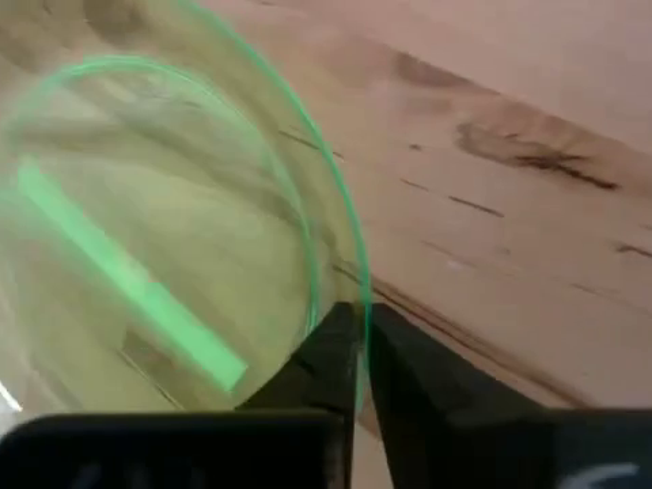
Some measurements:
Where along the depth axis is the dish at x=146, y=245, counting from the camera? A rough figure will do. roughly 5 inches
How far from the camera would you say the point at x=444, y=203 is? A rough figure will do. roughly 3 inches
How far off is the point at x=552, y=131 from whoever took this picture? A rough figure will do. roughly 3 inches
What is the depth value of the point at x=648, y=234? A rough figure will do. roughly 3 inches
